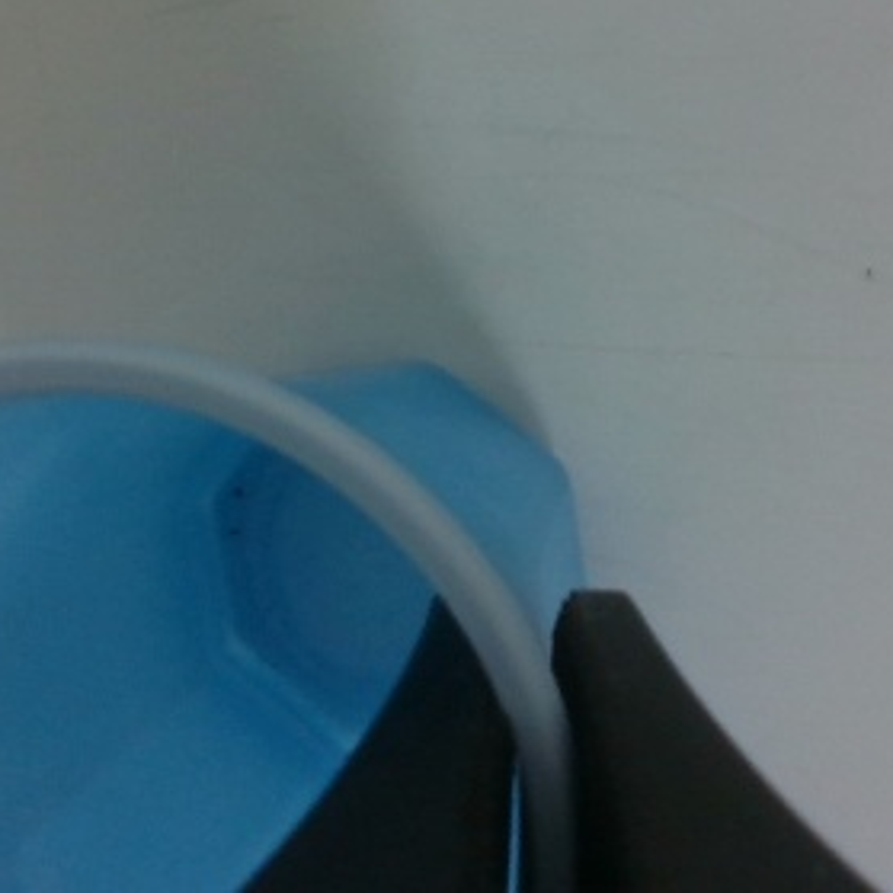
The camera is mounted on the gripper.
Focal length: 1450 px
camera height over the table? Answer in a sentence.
The camera is at 17.8 centimetres.
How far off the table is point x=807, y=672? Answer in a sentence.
Its height is 0.0 centimetres.
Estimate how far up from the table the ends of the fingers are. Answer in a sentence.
The tips are 6.4 centimetres up.
